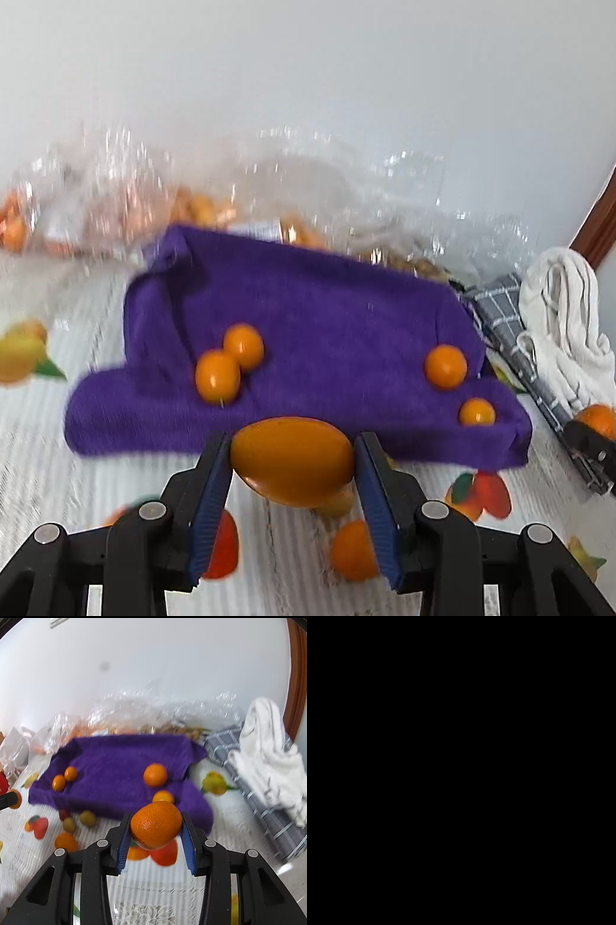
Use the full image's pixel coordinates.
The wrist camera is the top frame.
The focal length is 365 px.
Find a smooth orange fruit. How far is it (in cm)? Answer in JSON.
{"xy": [294, 460], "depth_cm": 10.7}
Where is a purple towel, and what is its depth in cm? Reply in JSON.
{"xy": [299, 317], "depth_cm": 33.8}
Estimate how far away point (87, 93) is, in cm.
29.4
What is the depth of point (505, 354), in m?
0.409
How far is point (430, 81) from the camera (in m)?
0.338
